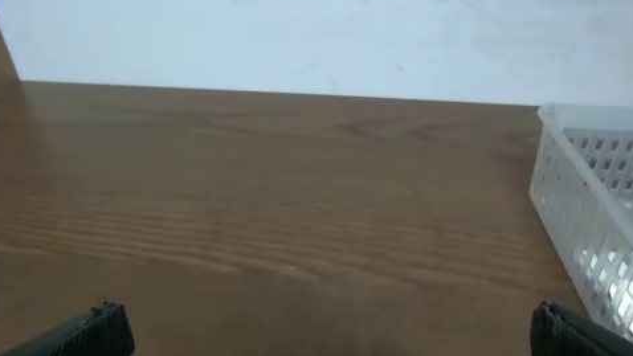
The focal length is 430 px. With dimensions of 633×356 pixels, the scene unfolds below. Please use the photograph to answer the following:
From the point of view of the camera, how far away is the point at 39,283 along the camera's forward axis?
32.8 centimetres

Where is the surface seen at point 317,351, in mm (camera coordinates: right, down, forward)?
(1, 113, 280)

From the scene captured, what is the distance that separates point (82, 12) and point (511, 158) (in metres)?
0.594

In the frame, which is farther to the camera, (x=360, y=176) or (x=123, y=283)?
(x=360, y=176)

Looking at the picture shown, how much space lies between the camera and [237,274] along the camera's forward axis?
0.336m

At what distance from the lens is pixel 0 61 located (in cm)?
64.2

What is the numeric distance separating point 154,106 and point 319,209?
1.049 ft

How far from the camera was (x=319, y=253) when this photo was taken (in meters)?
0.355

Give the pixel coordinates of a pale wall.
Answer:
(322, 3)

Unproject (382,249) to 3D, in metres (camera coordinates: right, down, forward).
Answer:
(0.055, 0.059, 0.357)

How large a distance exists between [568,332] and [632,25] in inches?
23.11

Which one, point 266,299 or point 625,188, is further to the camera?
point 625,188

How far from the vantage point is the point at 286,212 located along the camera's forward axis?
401 millimetres

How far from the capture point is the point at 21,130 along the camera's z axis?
1.758ft

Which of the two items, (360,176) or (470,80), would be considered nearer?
(360,176)

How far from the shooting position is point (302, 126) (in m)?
0.542

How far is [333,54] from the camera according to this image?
58.2 cm

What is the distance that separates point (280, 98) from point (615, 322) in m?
0.469
